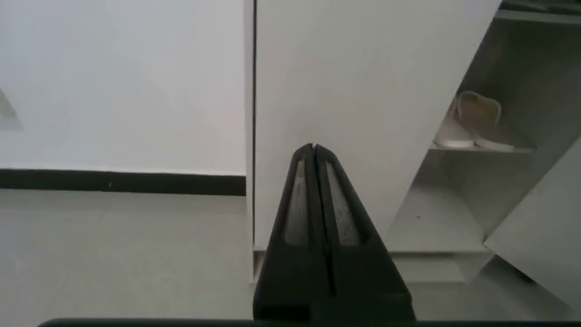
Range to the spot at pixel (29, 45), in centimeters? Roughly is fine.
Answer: approximately 55 centimeters
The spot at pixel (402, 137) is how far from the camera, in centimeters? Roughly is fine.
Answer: approximately 38 centimeters
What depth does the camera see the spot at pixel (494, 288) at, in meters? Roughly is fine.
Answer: approximately 0.67 meters
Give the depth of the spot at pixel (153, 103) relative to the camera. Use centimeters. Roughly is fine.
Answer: approximately 64 centimeters
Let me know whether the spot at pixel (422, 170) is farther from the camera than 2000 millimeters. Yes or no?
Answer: no
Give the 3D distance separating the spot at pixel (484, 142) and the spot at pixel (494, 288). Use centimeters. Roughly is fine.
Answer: approximately 40 centimeters
